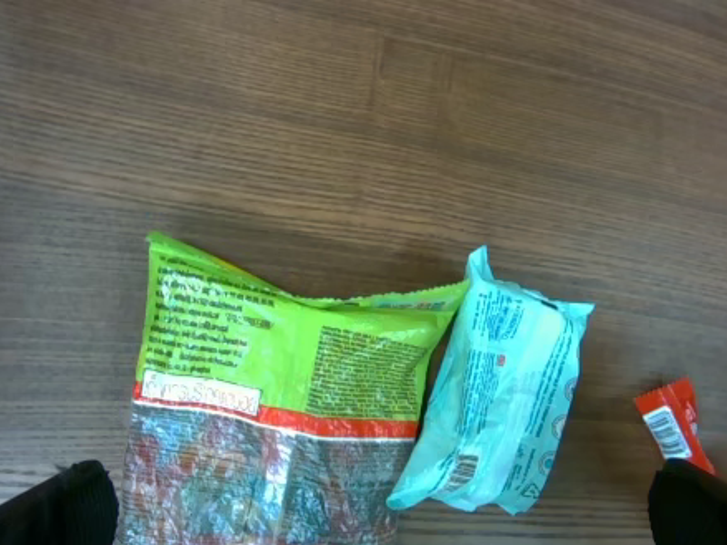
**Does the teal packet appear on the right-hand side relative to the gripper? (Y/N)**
Y

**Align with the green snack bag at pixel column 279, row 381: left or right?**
Left, no doubt.

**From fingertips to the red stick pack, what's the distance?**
26.8 cm.

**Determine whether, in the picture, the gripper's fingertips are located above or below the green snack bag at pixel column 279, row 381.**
In the picture, the gripper's fingertips are below the green snack bag at pixel column 279, row 381.

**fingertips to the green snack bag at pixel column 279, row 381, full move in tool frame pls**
Go 4.5 cm left, 6.0 cm down and 12.0 cm forward.

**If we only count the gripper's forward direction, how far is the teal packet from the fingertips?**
Close to 13.3 cm.

